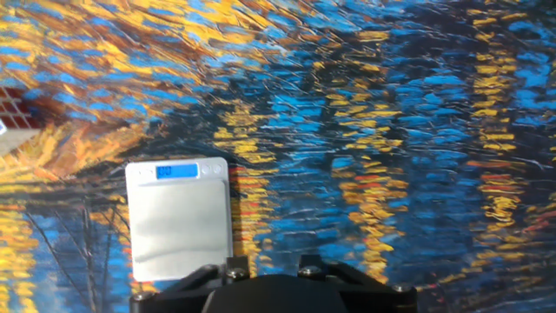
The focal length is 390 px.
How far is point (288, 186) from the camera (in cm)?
42.3
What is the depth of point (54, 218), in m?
0.421
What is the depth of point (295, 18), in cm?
41.2
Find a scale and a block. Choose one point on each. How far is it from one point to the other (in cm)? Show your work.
Scale: at (178, 192), depth ≈ 41.0 cm
Block: at (20, 127), depth ≈ 38.3 cm
Offset across the image ≈ 16.1 cm
Depth offset = 41.0 − 38.3 = 2.7 cm
Total distance = √(offset across the image² + depth offset²) = √(16.1² + 2.7²) = 16.3 cm
